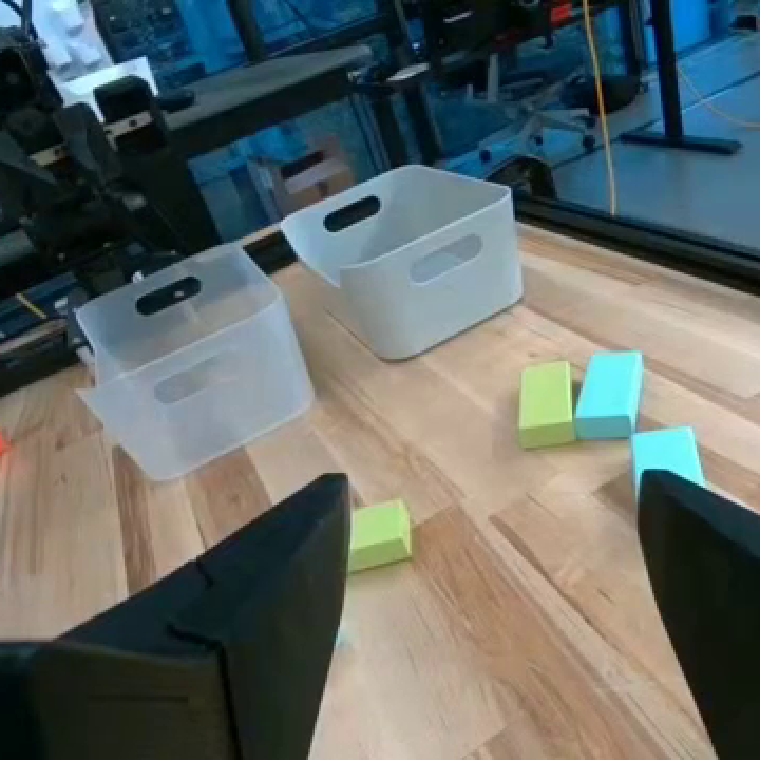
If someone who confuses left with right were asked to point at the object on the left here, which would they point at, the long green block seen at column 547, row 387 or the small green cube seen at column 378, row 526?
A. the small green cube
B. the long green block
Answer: B. the long green block
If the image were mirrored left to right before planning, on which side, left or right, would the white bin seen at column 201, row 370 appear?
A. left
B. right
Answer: B. right
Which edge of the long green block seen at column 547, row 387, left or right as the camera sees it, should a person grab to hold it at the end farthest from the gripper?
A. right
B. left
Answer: A. right
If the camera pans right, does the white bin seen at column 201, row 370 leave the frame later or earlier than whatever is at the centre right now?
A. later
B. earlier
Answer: B. earlier
